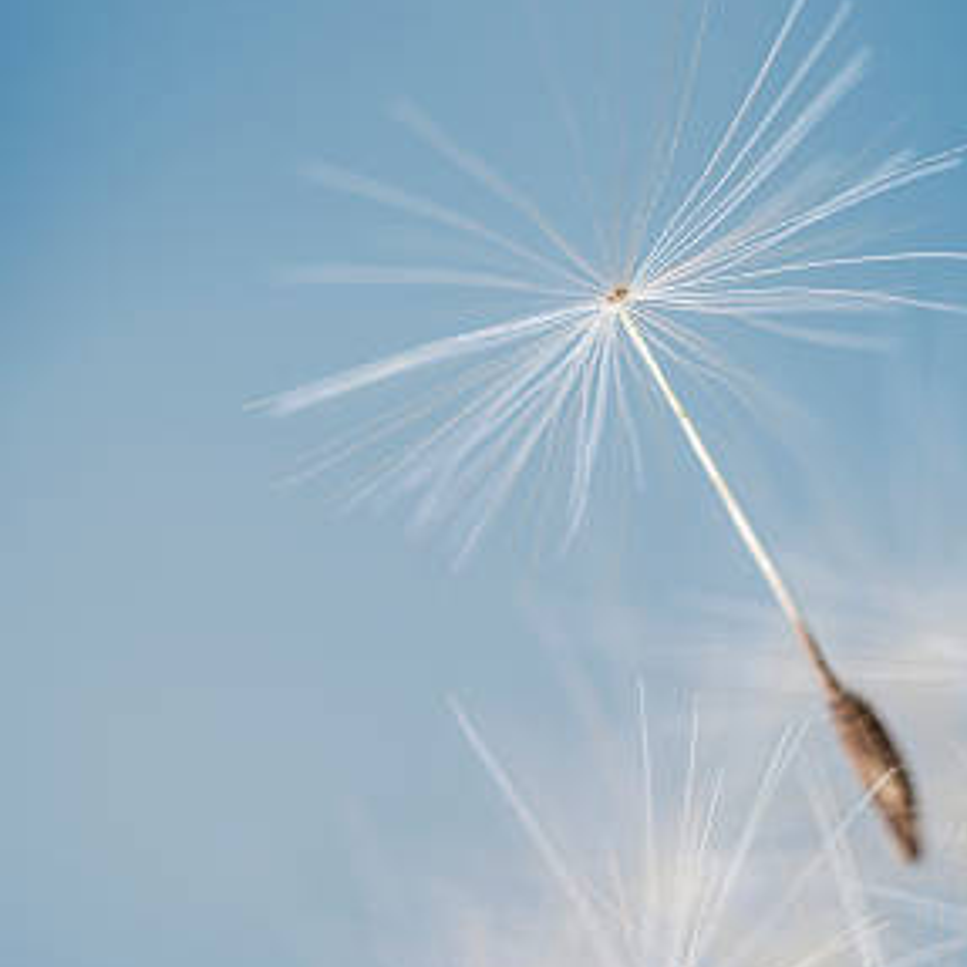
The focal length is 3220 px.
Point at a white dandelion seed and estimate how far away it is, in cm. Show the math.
Pixel: (641, 318)
Endpoints: (412, 513), (864, 69)
Apparent span = sqrt((864 - 412)^2 + (513 - 69)^2) = 634 px
Actual span: about 1.1 cm
Depth = focal length * actual span / apparent span = 3220 * 1.1 / 634 = 5.6 cm
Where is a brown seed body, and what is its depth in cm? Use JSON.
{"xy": [877, 766], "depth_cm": 4.8}
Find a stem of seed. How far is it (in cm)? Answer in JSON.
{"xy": [844, 702], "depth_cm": 4.8}
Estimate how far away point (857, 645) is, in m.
0.064
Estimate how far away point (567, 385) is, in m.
0.055
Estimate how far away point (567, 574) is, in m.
0.072
